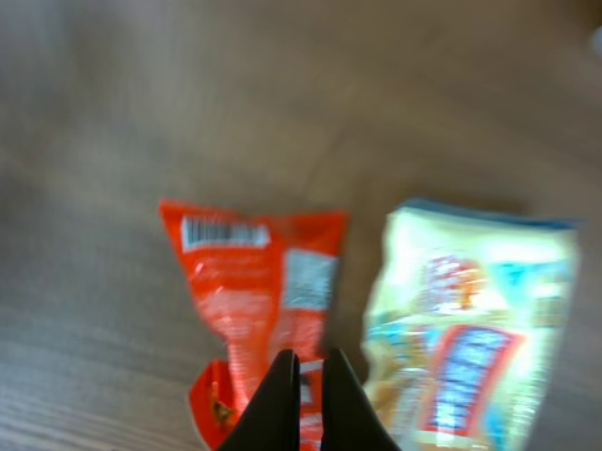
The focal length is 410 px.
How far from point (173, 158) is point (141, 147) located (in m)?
0.020

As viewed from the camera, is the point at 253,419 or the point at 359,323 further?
the point at 359,323

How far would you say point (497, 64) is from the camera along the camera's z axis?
271 mm

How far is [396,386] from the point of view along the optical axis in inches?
9.60

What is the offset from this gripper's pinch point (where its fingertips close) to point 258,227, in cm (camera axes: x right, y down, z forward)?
(-2.7, -3.3, 15.4)

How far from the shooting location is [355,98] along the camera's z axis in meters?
0.260

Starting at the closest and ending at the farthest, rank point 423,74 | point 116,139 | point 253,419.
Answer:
point 253,419
point 116,139
point 423,74

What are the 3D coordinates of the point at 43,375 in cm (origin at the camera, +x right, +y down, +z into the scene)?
(-15.6, 9.1, 24.8)

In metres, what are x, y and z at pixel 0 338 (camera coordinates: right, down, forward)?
(-0.177, 0.067, 0.243)

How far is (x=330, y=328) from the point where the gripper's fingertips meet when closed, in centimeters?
18.0

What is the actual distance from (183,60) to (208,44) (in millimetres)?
18

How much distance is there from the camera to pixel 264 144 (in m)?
0.255

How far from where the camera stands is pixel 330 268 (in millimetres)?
261

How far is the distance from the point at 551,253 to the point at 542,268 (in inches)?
0.47

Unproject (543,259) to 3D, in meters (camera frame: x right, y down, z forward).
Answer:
(0.150, 0.021, 0.246)

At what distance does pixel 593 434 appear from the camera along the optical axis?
0.309m

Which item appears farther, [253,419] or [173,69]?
[173,69]

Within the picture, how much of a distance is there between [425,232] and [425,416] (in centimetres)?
12.0

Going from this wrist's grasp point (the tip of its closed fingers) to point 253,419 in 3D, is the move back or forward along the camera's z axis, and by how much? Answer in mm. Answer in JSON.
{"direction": "back", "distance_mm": 32}

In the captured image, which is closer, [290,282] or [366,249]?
[290,282]

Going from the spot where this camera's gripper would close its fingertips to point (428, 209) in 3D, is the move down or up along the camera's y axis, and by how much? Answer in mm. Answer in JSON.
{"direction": "up", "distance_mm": 43}

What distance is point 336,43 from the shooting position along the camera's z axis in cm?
25.6

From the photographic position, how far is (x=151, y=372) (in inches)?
10.12

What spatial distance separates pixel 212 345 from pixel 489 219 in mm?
189

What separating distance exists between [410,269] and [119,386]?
0.194m

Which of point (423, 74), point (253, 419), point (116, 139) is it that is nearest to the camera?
point (253, 419)

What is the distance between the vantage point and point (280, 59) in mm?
252
